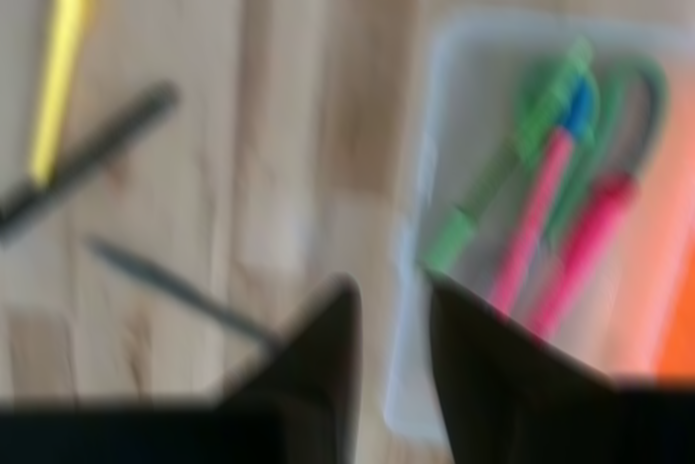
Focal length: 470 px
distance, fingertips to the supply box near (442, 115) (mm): 155
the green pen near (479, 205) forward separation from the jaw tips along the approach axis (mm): 133
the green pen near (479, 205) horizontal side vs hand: right
